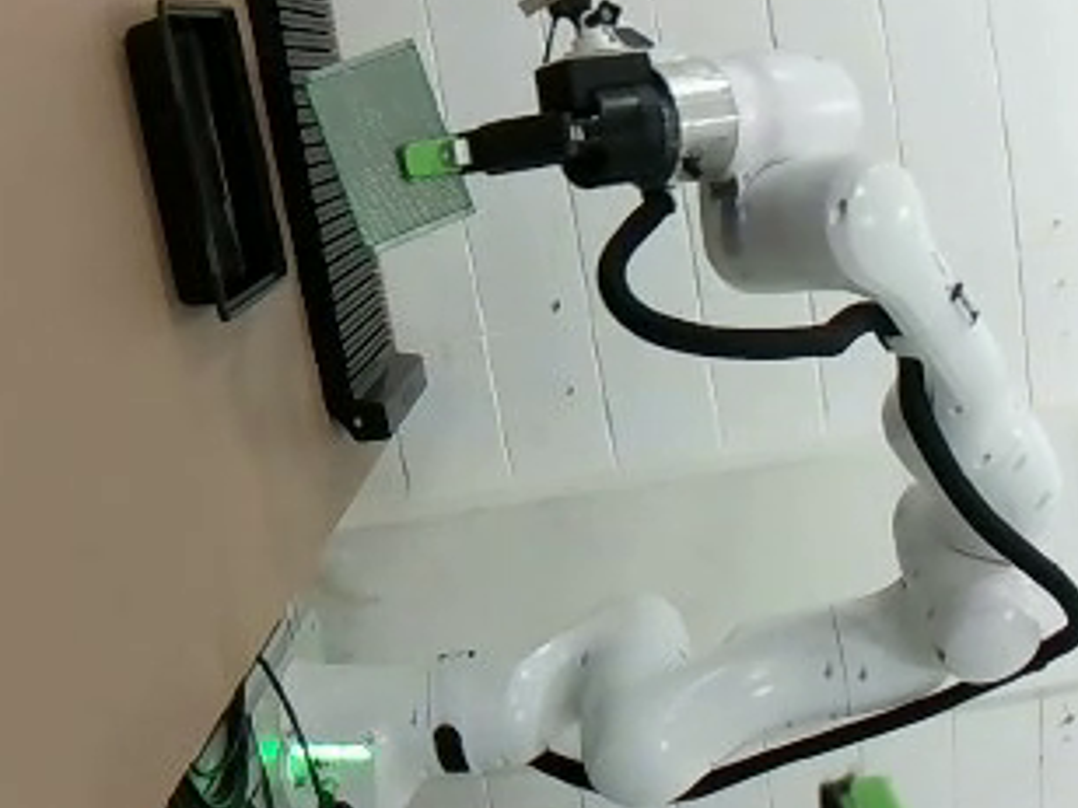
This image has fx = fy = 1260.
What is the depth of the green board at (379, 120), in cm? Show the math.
True size ≈ 11.1 cm
Opposite edges: (357, 60), (421, 230)
Size in the image = sqrt((421 - 357)^2 + (230 - 60)^2) = 182 px
Depth = focal length * true size / size in the image = 1260 * 11.1 / 182 = 76.8 cm
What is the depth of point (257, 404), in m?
0.822
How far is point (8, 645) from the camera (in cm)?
47.8
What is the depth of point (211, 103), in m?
0.768
